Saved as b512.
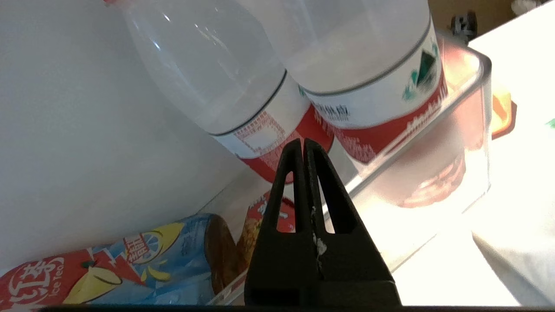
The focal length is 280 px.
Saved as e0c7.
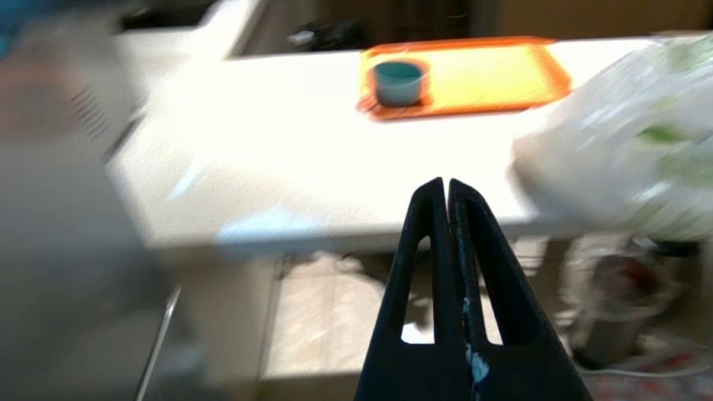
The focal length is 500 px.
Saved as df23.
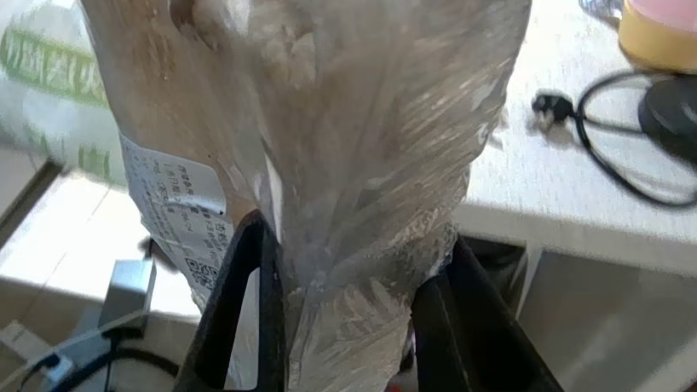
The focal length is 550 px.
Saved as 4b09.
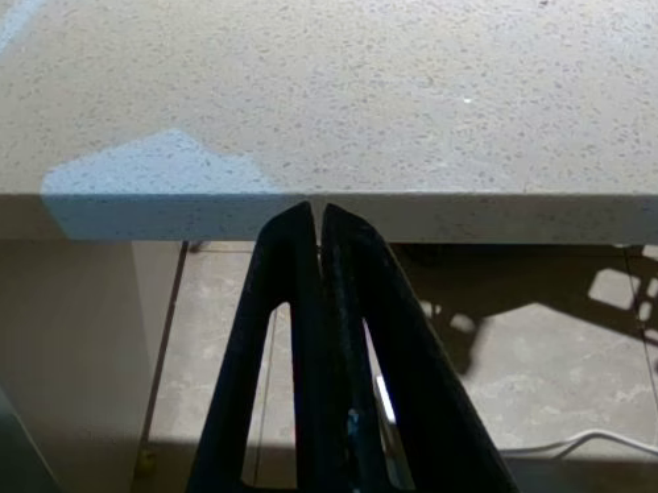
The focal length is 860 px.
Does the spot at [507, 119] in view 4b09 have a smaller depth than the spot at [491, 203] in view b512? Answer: no
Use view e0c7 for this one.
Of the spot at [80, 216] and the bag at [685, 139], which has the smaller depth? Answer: the spot at [80, 216]
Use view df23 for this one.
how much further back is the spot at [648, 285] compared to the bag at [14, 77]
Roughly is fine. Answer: 27 centimeters
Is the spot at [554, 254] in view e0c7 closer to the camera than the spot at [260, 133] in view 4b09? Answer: no
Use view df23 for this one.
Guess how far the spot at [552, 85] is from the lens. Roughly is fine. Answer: 59 centimeters
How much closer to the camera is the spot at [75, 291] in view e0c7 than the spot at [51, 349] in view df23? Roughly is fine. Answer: 70 centimeters
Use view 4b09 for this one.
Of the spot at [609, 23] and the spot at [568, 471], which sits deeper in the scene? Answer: the spot at [568, 471]
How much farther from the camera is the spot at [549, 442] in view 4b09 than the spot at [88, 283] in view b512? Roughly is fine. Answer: 106 centimeters
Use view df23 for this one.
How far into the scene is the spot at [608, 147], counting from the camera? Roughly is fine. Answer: 52 centimeters
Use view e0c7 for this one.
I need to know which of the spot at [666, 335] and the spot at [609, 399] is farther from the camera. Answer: the spot at [666, 335]
